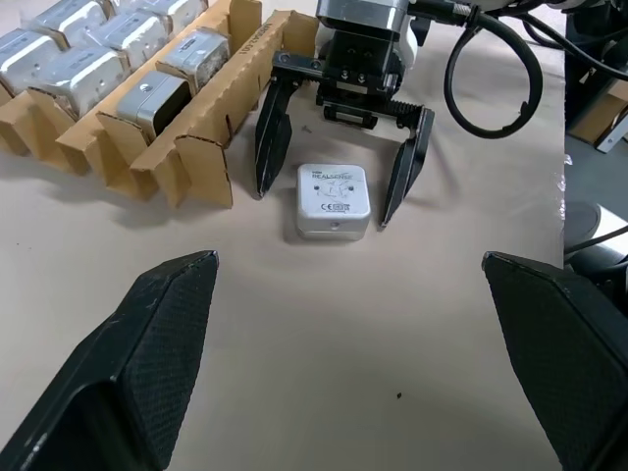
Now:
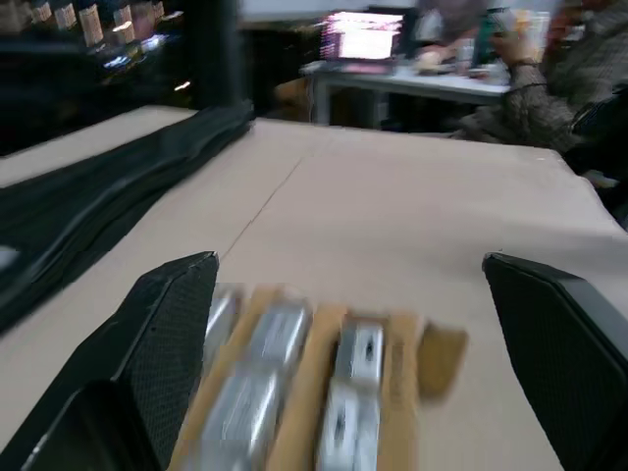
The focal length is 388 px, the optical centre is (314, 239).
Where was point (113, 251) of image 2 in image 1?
out of view
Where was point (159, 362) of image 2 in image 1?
on the gripper
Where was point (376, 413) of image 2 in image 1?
[217, 40]
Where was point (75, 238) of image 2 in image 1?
out of view
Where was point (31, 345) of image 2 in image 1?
out of view
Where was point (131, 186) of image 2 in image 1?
out of view
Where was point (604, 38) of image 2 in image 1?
out of view
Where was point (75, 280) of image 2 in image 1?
out of view
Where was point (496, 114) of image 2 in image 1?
out of view
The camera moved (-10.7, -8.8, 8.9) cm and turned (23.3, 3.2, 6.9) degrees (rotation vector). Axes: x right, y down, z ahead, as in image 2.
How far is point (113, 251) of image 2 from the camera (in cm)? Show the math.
Same point in image 1: out of view, so can't triangulate
Depth ~ 34.6 cm
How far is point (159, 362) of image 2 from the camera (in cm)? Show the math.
Same point in image 1: it moves with the camera, so can't triangulate
Depth ~ 6.6 cm
